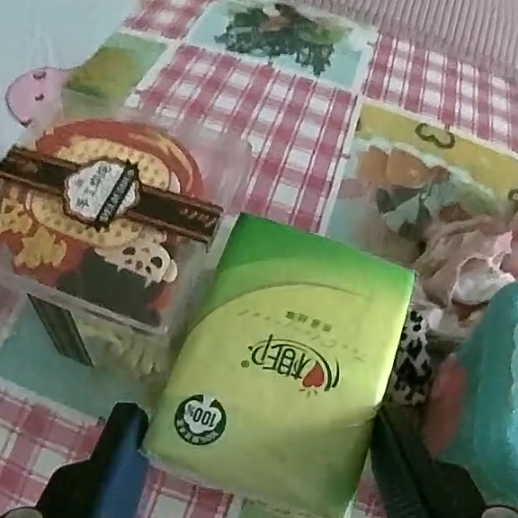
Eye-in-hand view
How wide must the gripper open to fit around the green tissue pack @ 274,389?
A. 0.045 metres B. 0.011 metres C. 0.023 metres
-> A.
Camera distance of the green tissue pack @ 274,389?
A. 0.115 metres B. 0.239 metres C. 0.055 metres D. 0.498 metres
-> A.
